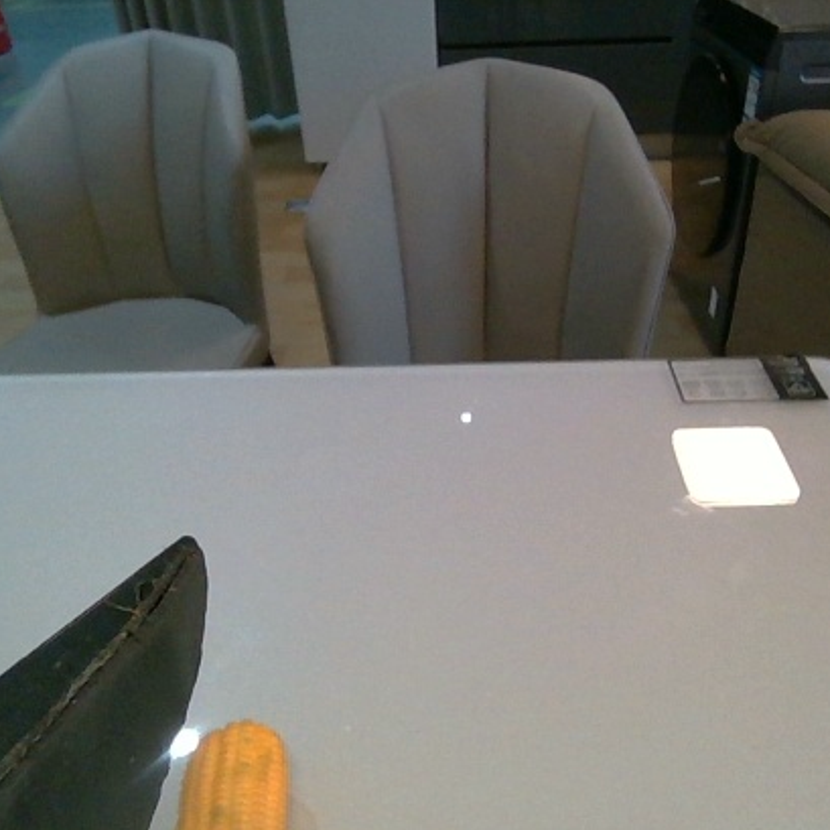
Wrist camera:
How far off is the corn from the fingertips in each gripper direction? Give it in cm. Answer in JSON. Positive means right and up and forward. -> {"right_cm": -11.1, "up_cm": -26.1, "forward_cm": 13.8}
